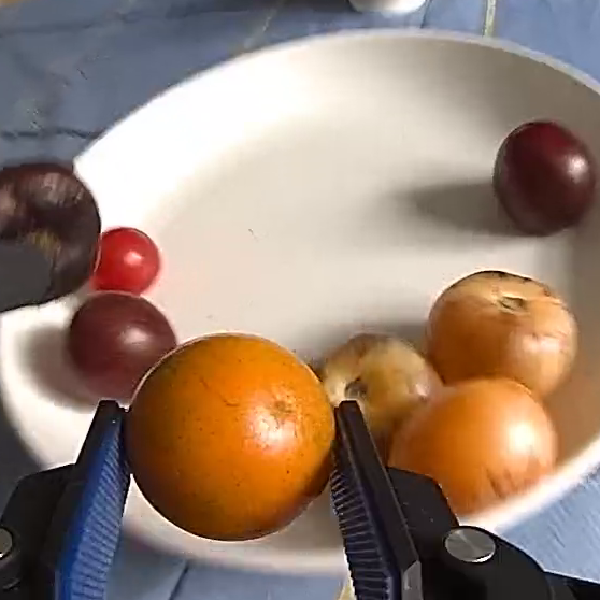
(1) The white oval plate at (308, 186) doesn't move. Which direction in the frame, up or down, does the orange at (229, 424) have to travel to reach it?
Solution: Up.
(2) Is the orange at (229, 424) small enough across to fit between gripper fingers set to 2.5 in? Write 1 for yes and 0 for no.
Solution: 1
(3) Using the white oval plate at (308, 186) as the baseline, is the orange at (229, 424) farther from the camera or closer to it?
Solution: Closer.
